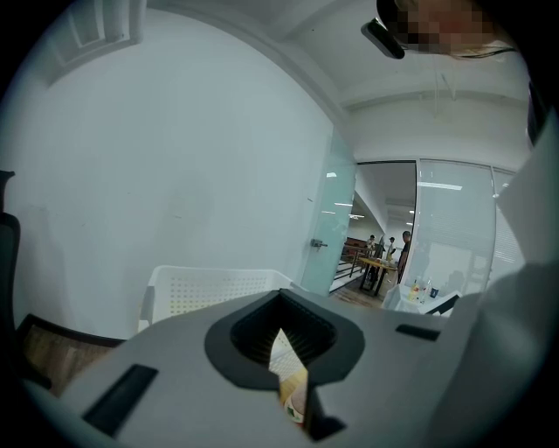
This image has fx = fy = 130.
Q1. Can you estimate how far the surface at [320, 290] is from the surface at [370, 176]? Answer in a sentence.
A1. The real-world distance between the surface at [370, 176] and the surface at [320, 290] is approximately 2.95m.

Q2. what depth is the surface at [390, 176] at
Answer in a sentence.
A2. The depth of the surface at [390, 176] is 2.47m.

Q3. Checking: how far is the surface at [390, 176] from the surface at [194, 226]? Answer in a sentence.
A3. The direct distance between the surface at [390, 176] and the surface at [194, 226] works out to 3.78m.

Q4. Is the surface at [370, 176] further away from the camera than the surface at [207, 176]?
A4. yes

